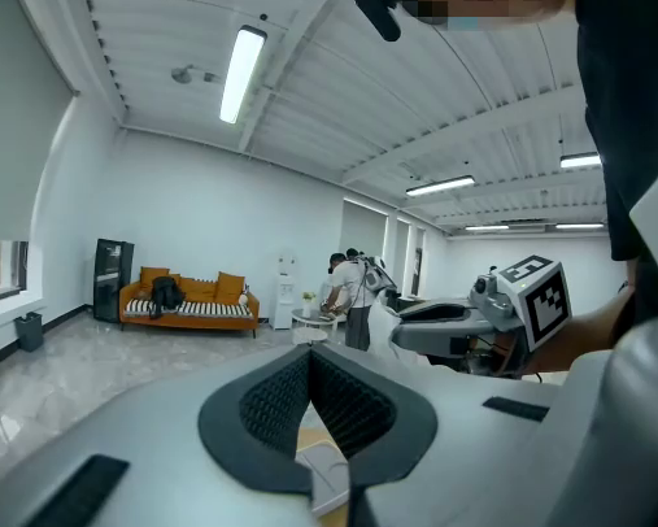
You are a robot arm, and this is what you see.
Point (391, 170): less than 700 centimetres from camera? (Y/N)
Y
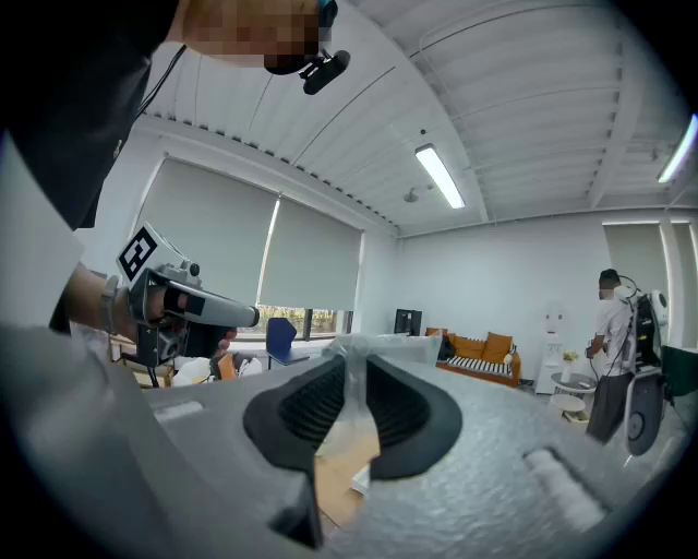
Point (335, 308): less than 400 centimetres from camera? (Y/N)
Y
